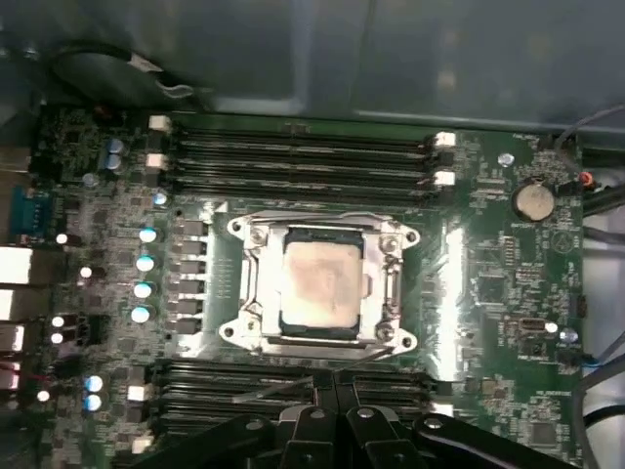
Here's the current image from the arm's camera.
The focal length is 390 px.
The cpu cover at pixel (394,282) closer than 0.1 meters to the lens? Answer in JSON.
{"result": false}

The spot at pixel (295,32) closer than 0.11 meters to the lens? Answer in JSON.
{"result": false}

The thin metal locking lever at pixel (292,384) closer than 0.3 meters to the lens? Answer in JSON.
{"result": true}

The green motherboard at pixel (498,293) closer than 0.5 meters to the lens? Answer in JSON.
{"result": true}

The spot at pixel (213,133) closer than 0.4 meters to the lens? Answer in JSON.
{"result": true}

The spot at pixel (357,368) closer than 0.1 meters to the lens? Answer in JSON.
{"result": false}

